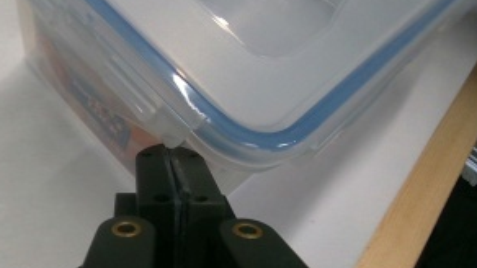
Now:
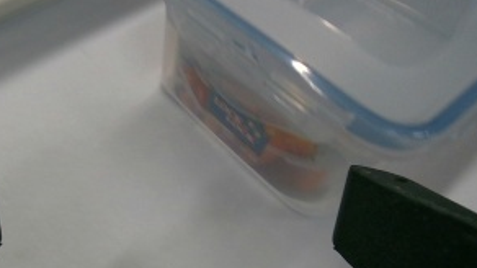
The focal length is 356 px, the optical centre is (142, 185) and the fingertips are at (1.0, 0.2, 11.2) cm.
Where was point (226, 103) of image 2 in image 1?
[84, 87]
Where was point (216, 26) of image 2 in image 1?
out of view
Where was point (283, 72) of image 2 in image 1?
[127, 56]
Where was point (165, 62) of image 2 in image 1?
[24, 31]
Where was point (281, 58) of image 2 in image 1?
[125, 38]
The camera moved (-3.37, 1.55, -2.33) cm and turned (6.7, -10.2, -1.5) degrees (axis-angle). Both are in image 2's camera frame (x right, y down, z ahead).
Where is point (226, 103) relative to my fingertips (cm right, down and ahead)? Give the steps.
Same point in image 1: (84, 87)
Lens distortion: small
Corrected for the turn = (84, 87) rotated by (-6.7, 10.2, 1.5) degrees = (151, 131)
Shift in x = 151 − 226 = -75 px
Pixels from centre = 151 − 142 = 9 px
Depth = (focal length × move right − pixels from centre × move ahead) ÷ shift = (356 × (-3.37) − 9 × (-2.33)) ÷ (-75) = (-1199.72 − (-20.97)) ÷ (-75) = -1178.75 ÷ (-75) = 15.7 cm
Right of the camera = (x − centre x) × depth ÷ focal length = (226 − 142) × 15.7 ÷ 356 = 3.7 cm
Down from the camera = (y − centre y) × depth ÷ focal length = (103 − 185) × 15.7 ÷ 356 = -3.6 cm
Offset = (right, down, depth) − fingertips = (3.7, -3.6, 15.7) − (1.0, 0.2, 11.2) = (2.7, -3.8, 4.5) cm
Between the fingers? no
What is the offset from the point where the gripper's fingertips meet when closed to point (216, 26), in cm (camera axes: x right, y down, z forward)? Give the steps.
Same point in image 1: out of view, so can't triangulate
Depth by eye ≈ 13.4 cm
Right of the camera = (x − centre x) × depth ÷ focal length = (216 − 142) × 13.4 ÷ 356 = 2.8 cm
Down from the camera = (y − centre y) × depth ÷ focal length = (26 − 185) × 13.4 ÷ 356 = -6.0 cm
Offset = (right, down, depth) − fingertips = (2.8, -6.0, 13.4) − (1.0, 0.2, 11.2) = (1.8, -6.2, 2.2) cm
Between the fingers? no
